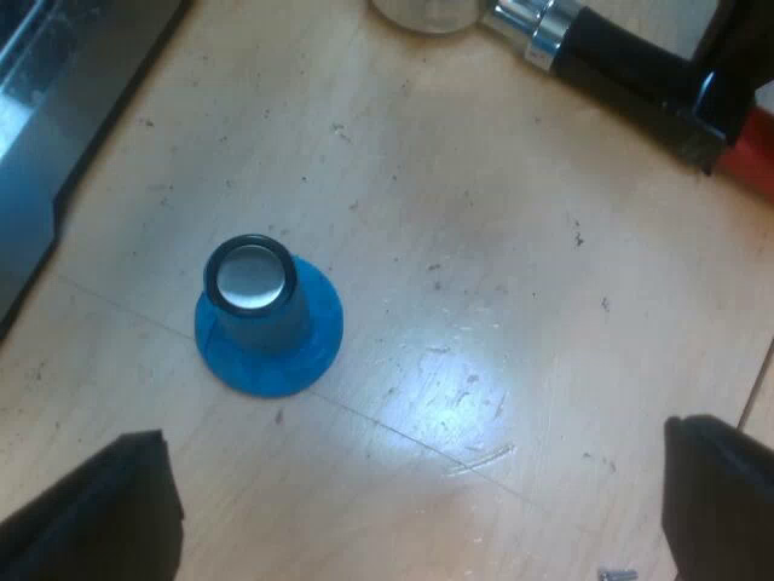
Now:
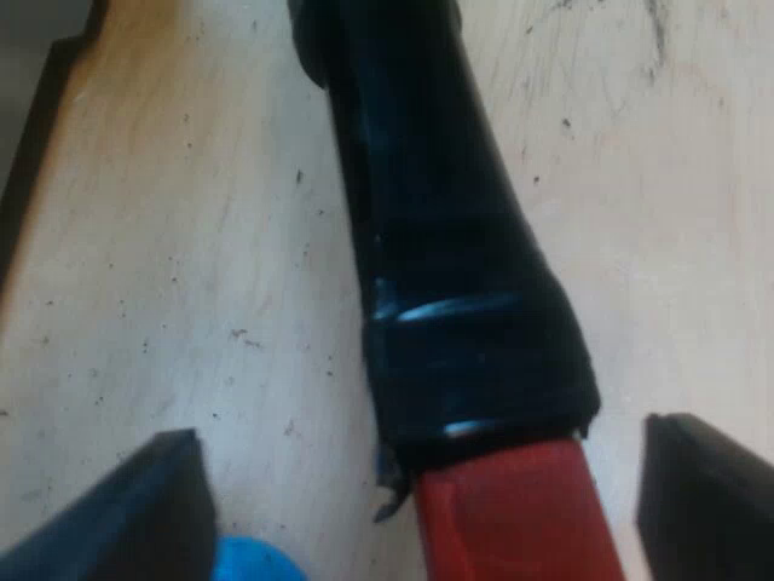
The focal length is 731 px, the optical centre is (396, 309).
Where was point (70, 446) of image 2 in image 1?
[195, 163]
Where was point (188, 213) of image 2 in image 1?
[326, 26]
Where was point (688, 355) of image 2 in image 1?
[655, 249]
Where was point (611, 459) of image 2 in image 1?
[575, 300]
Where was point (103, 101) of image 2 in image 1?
out of view
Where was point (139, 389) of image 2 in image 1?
[255, 141]
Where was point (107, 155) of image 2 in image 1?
out of view
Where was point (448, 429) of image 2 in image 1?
moved
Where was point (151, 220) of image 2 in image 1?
[298, 23]
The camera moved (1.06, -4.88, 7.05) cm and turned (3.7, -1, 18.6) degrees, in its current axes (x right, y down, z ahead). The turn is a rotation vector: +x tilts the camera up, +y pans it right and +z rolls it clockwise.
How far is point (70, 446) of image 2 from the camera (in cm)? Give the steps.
In image 1: (195, 163)
Lens distortion: small
Corrected for the turn = (195, 163) rotated by (-3.7, 1, -18.6) degrees = (182, 280)
Disparity in y = 280 - 446 = -166 px
Pixels from centre = 280 - 309 = -29 px
Depth = (focal length * move down - pixels from centre * move ahead) / disparity = (731 * (-4.88) - (-29) * 7.05) / (-166) = (-3567.28 - (-204.45)) / (-166) = -3362.83 / (-166) = 20.3 cm
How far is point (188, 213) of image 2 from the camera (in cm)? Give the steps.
In image 1: (326, 26)
Lens distortion: small
Corrected for the turn = (326, 26) rotated by (-3.7, 1, -18.6) degrees = (263, 113)
Disparity in y = 113 - 213 = -100 px
Pixels from centre = 113 - 309 = -196 px
Depth = (focal length * move down - pixels from centre * move ahead) / disparity = (731 * (-4.88) - (-196) * 7.05) / (-100) = (-3567.28 - (-1381.8)) / (-100) = -2185.48 / (-100) = 21.9 cm
